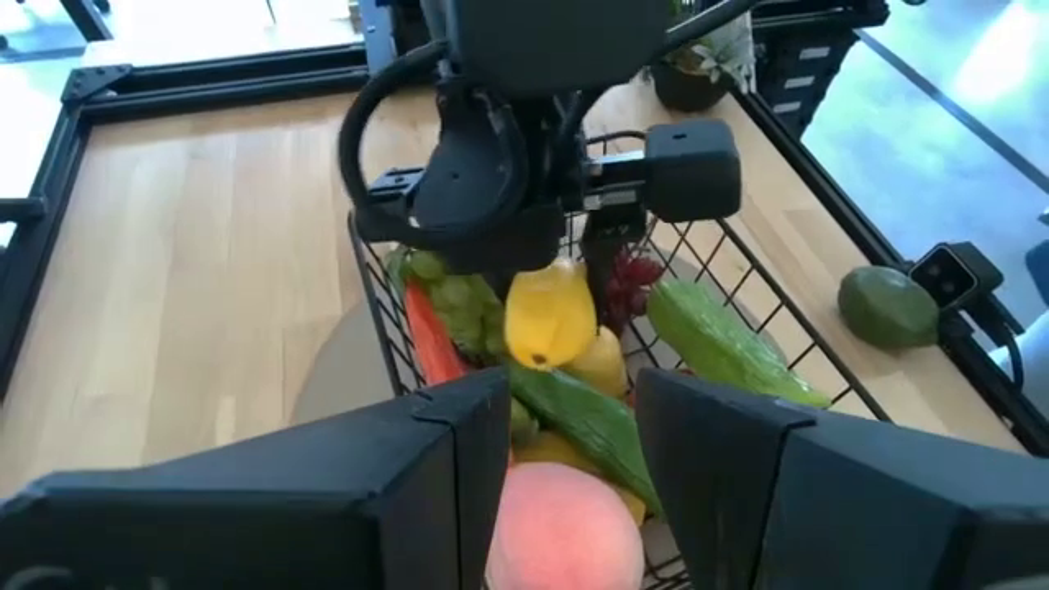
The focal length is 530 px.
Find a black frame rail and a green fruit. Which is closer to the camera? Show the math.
Black frame rail: pixel (115, 92), depth ≈ 60.3 cm
Green fruit: pixel (890, 310), depth ≈ 41.7 cm
Depths: 41.7 < 60.3
Closer: green fruit
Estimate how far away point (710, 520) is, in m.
0.079
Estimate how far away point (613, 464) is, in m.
0.276
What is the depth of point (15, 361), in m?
0.403
